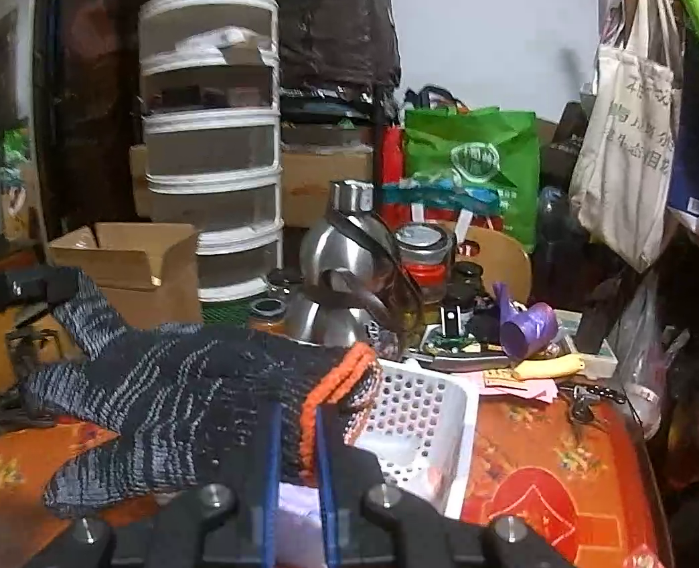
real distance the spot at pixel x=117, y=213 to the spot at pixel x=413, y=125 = 93.7 cm.
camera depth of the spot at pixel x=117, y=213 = 113.2 cm.
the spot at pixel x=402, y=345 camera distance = 53.4 cm.
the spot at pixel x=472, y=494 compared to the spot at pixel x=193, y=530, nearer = The spot at pixel x=193, y=530.
